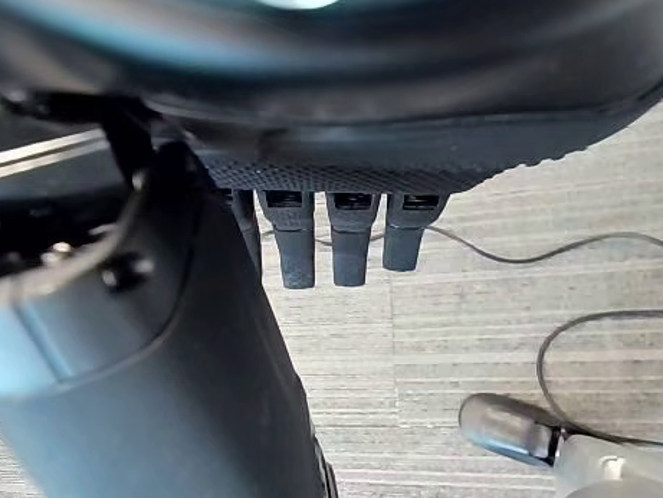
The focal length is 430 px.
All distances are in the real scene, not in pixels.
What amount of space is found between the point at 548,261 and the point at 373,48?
2.045ft

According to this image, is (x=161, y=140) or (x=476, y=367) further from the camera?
(x=476, y=367)

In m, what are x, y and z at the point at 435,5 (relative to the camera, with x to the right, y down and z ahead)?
(0.012, -0.028, 0.048)

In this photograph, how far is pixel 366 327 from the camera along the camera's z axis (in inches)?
26.71

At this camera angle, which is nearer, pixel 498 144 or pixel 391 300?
pixel 498 144

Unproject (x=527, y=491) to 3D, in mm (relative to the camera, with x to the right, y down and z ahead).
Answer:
(263, 325, 581)

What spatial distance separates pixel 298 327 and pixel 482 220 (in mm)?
338

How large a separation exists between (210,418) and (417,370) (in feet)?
2.059

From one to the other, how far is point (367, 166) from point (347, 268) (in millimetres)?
107

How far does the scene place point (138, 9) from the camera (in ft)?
0.157

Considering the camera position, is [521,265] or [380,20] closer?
[380,20]

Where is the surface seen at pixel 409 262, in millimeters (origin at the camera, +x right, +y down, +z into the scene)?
(33, 6, 184)

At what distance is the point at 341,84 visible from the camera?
0.056m

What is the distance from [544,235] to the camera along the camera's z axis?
607mm

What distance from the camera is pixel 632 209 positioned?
1.868ft

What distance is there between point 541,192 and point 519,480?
398 millimetres

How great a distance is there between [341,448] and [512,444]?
0.251 metres

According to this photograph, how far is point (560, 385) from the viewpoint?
0.579 meters

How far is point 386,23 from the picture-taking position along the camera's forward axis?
5.1 centimetres

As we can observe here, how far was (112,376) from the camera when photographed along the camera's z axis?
0.153 ft

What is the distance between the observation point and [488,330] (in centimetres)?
61.9
